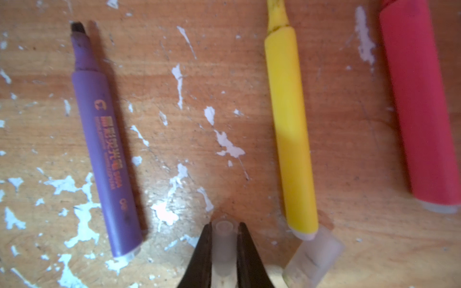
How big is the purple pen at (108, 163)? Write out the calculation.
True size ~ 12.4 cm
Edge pixels: (76, 22), (131, 259)
Size in pixels = sqrt((131 - 76)**2 + (259 - 22)**2) = 243 px
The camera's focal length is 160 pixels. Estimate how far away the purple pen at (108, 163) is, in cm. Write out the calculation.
Depth = focal length * true size / size in pixels = 160 * 12.4 / 243 = 8.2 cm
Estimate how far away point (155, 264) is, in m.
0.102
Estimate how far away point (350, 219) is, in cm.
9.3
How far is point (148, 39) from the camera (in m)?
0.091
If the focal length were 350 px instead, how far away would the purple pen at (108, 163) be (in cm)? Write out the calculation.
Depth = focal length * true size / size in pixels = 350 * 12.4 / 243 = 17.9 cm
